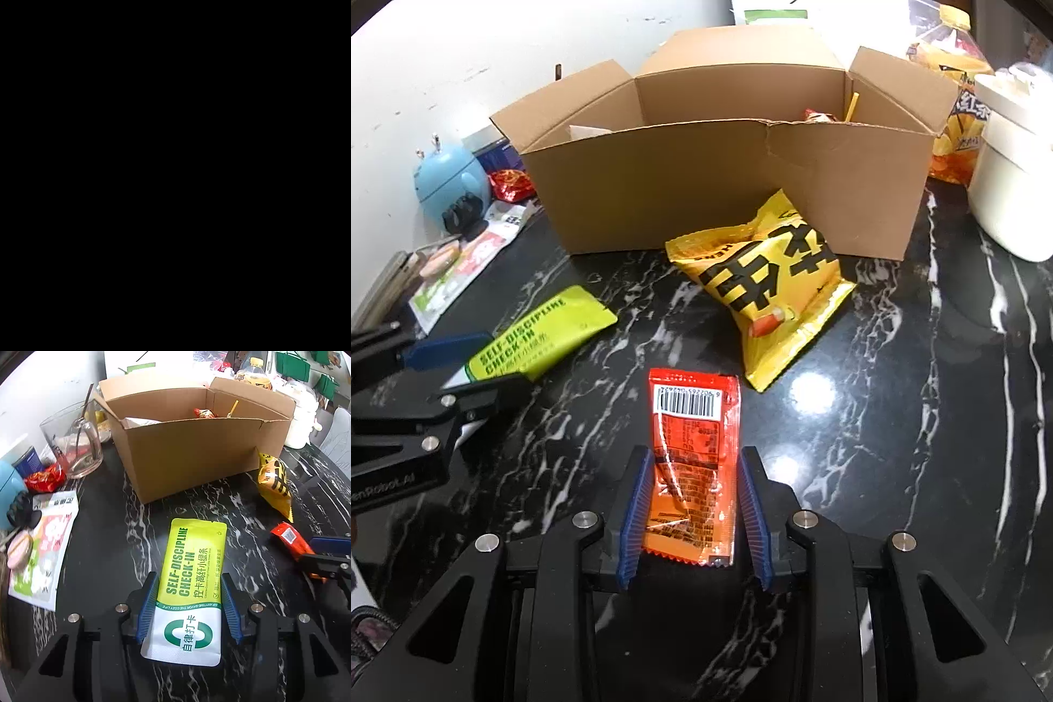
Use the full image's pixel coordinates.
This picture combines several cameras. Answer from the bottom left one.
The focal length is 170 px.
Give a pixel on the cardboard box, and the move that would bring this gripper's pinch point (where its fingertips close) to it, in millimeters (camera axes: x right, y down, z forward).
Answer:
(196, 453), offset (11, -112, 22)

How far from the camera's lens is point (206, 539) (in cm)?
13.9

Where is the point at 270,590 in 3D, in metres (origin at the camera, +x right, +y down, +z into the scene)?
(0.081, 0.055, 0.118)

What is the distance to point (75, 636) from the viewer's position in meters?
0.052

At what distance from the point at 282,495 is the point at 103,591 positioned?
196 millimetres

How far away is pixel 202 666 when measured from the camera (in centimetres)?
8.8

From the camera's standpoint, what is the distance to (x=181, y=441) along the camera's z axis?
133mm

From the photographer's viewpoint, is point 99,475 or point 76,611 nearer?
point 76,611

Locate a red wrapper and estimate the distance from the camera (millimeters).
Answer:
[206,414], 279 millimeters

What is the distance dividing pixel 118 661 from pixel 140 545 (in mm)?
113

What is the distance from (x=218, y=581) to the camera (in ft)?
0.378

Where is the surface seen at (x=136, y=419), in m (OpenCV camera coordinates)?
(-0.043, -0.113, 0.145)

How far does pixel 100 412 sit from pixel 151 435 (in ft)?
1.089

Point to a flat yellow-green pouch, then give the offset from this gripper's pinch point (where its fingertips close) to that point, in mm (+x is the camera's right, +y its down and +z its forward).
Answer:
(194,567), offset (5, -9, -6)

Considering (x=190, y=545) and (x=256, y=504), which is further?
(x=256, y=504)

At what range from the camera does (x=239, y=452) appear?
17.0 centimetres

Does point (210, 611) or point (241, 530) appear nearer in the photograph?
point (210, 611)

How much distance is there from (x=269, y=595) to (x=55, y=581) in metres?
0.201

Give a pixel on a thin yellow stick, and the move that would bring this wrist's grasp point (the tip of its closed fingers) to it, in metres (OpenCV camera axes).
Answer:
[233,409], offset (0.092, -0.258, 0.108)

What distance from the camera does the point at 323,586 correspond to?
0.364 feet

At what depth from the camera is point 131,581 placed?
0.428 ft

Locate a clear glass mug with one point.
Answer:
(72, 440)
